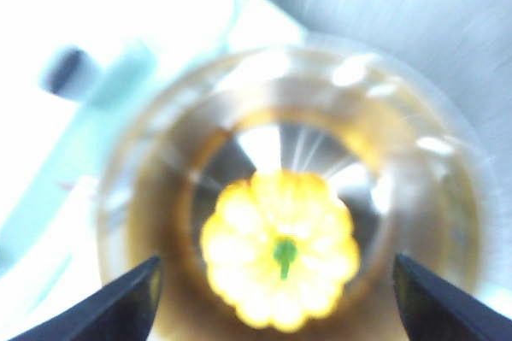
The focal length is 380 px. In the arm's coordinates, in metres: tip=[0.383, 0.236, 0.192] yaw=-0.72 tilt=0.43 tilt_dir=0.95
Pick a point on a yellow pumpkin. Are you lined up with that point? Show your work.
Yellow pumpkin: at (279, 261)
Going straight down, the gripper lands at: (283, 245)
Error right in the picture ~ -0.002 m
Error up in the picture ~ -0.007 m
Picture right, in the arm's axes = (cos(yaw), sin(yaw)) = (cos(-0.72), sin(-0.72)) = (0.752, -0.659)
Picture up, in the arm's axes = (-sin(yaw), cos(yaw)) = (0.659, 0.752)
Move = error right * picture right + error up * picture up = -0.002 * (0.752, -0.659) + (-0.007) * (0.659, 0.752) = (-0.006, -0.004) m
New position = tip + move = (0.383, 0.236) + (-0.006, -0.004) = (0.377, 0.232) m
Length of the move = sqrt((-0.006)**2 + (-0.004)**2) = 0.007 m
Lined up (within 0.02 m)? 0.007 < 0.02, so yes
